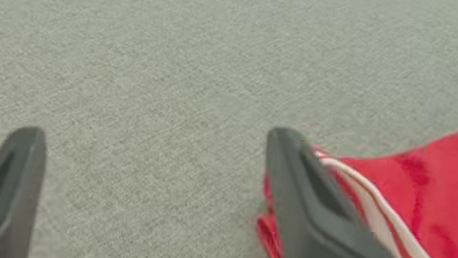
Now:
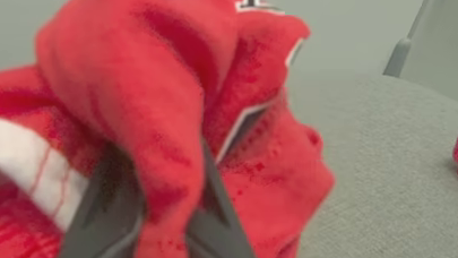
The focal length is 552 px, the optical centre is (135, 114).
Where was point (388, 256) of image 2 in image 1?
[169, 83]
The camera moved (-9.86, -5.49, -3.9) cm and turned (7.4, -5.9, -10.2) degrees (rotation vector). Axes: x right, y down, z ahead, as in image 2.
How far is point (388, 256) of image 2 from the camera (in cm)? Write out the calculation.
Same point in image 1: (169, 83)
Lens distortion: small
Without the rotation = (169, 83) rotated by (-7.4, 5.9, 10.2) degrees = (225, 166)
Shift in x = 225 − 388 = -163 px
Pixels from centre = 225 − 135 = 90 px
Depth = (focal length × move right − pixels from centre × move ahead) / shift = (552 × (-9.86) − 90 × (-3.9)) / (-163) = (-5442.72 − (-351)) / (-163) = -5091.72 / (-163) = 31.2 cm
